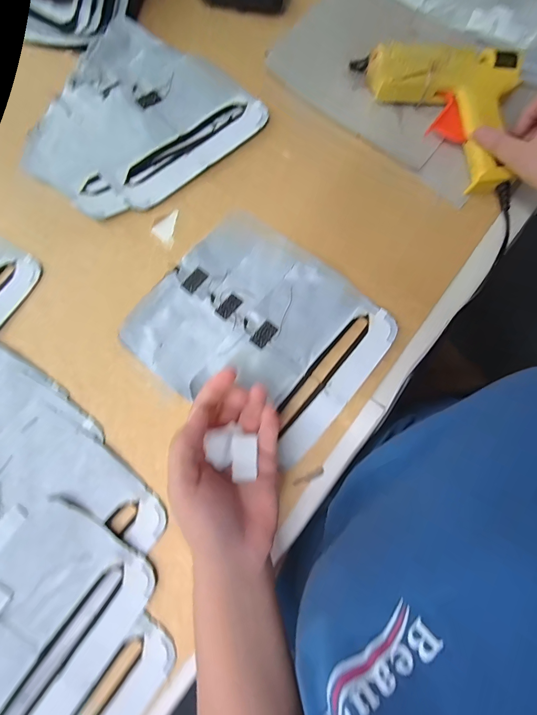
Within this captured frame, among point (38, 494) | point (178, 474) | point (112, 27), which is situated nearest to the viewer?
point (178, 474)

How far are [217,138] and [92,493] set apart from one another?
0.397m

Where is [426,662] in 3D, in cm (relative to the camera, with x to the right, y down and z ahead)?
(7.3, 14.1, 15.7)

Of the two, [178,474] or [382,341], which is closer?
[178,474]

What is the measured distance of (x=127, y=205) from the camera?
0.370m

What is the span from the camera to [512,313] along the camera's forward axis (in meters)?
0.604

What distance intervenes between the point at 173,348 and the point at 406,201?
1.003ft

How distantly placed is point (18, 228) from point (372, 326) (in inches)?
15.40

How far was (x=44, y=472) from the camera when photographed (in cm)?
31.1

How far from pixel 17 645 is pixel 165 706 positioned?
0.436 ft

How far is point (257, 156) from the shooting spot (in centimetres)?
38.6

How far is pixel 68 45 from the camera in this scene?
403 millimetres

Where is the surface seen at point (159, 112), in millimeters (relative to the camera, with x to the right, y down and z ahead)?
(-124, -279, 384)

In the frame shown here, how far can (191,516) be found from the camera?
0.734 feet

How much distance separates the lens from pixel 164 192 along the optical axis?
0.374 m

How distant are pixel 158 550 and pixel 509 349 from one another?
26.36 inches

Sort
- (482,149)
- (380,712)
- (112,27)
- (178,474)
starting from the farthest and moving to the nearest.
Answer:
(112,27) > (482,149) > (178,474) > (380,712)

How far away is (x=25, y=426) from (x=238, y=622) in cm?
25.7

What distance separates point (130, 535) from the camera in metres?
0.305

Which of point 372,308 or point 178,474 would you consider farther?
point 372,308

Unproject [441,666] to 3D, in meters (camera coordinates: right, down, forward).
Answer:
(0.078, 0.140, 0.152)

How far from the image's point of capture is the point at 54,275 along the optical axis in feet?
1.176

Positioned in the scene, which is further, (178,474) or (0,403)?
(0,403)
